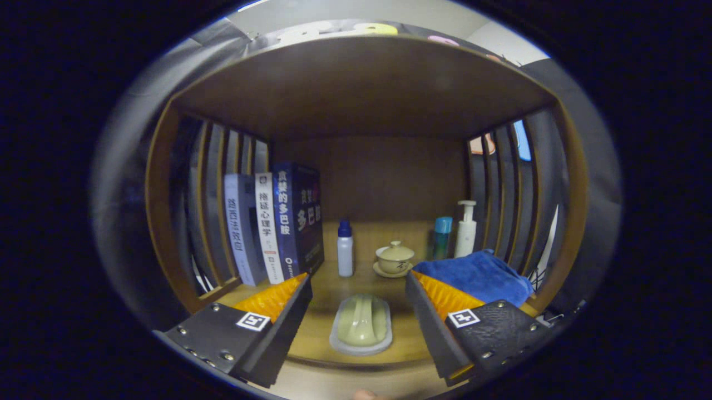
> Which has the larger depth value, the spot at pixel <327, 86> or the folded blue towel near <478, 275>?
The folded blue towel near <478, 275>
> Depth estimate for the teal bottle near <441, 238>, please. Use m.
0.362 meters
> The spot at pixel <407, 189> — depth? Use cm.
44.5 centimeters
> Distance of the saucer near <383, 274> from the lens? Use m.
0.352 meters
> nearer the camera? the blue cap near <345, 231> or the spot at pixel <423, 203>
The blue cap near <345, 231>
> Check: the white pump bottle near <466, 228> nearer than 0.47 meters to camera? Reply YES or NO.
YES
